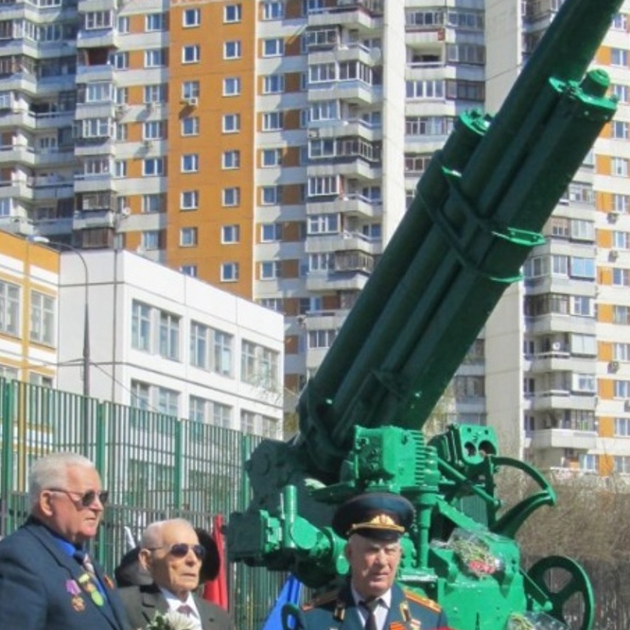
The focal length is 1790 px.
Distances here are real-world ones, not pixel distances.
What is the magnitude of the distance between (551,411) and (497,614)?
2853 inches

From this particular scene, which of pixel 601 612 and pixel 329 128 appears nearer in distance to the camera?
pixel 601 612

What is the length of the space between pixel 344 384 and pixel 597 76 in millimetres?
2287

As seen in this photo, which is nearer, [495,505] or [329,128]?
[495,505]

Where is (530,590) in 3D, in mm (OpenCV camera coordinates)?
(1006, 1286, 8290)

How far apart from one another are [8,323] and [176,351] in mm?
5986

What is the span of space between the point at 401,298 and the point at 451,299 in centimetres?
35

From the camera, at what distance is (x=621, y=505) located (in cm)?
5919

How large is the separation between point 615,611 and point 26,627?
164 feet

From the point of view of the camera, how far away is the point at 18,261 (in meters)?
52.5

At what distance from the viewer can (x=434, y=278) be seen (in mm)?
9597

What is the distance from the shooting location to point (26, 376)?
5411 centimetres

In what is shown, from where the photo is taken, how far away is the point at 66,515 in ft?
17.3

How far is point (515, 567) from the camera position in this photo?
824cm

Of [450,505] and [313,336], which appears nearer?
[450,505]

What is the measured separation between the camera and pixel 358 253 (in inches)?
3101

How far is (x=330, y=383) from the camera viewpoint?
10.2 metres

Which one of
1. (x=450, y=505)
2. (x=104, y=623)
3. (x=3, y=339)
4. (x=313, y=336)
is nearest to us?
(x=104, y=623)

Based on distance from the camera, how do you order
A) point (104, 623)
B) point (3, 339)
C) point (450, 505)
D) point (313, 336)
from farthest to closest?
1. point (313, 336)
2. point (3, 339)
3. point (450, 505)
4. point (104, 623)

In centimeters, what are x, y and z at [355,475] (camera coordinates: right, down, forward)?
(20, 81, 896)

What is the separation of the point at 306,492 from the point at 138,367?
44913 mm

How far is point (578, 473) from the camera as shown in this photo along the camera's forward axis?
236ft

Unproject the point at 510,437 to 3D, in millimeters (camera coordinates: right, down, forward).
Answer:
(8018, 5023, 73234)
